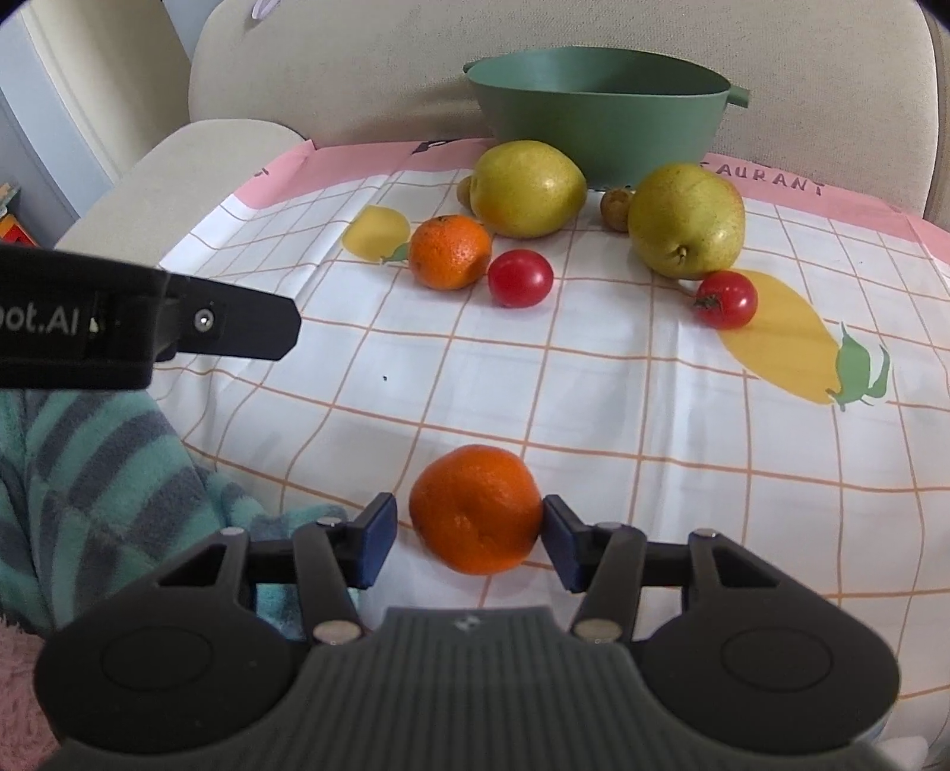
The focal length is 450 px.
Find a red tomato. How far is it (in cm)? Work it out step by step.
Pixel: (519, 274)
Edge pixels: (487, 278), (553, 278)
Size in the image = 553 - 487 = 66 px
Actual size ≈ 3.2 cm
Distance from the camera = focal length * actual size / size in the image = 450 * 3.2 / 66 = 21.8 cm
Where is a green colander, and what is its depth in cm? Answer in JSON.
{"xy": [624, 113], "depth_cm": 19.9}
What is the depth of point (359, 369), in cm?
22.1
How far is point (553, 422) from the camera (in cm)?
18.5
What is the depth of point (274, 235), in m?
0.34
